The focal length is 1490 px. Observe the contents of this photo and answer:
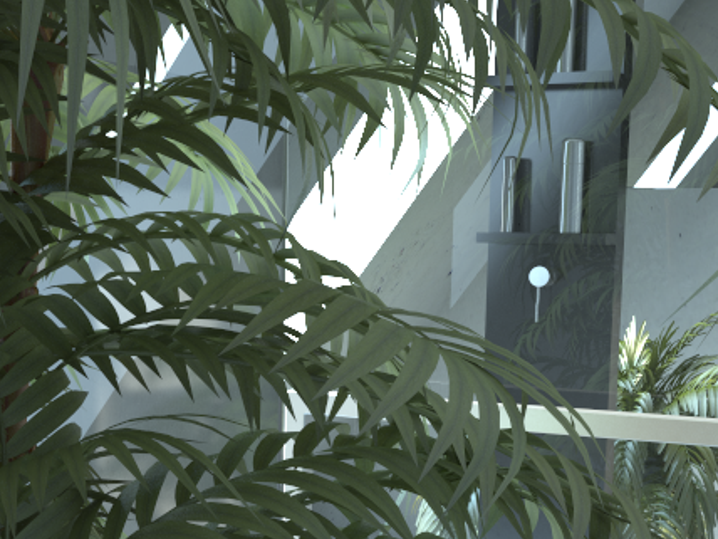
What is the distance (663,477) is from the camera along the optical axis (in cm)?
190

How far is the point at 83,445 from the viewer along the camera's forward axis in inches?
30.7

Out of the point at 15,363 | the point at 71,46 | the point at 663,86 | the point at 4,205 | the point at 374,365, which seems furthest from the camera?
the point at 663,86

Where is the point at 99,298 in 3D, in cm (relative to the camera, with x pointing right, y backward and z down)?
(-15, -83, 2)

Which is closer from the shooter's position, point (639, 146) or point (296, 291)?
point (296, 291)

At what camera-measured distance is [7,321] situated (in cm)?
89

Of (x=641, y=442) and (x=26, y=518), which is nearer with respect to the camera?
(x=26, y=518)

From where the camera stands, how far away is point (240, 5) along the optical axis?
1165mm

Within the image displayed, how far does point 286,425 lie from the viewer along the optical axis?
6.49ft

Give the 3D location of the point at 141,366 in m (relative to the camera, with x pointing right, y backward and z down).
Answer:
(-0.33, -2.22, 0.15)

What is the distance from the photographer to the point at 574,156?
1.95 metres

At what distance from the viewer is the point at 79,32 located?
20.1 inches

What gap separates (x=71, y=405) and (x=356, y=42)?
0.41 metres

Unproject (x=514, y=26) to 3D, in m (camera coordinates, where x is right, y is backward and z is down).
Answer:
(0.20, -1.98, -0.31)

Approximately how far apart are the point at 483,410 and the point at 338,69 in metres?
0.41

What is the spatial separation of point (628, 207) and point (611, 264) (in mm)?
73

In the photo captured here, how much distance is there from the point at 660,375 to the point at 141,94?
1.13 m

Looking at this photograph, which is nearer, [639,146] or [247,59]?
[247,59]

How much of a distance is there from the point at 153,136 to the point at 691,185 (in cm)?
113

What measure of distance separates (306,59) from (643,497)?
34.4 inches

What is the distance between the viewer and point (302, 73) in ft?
3.04

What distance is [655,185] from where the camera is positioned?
1907 millimetres

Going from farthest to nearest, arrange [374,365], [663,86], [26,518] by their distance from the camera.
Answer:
[663,86]
[26,518]
[374,365]
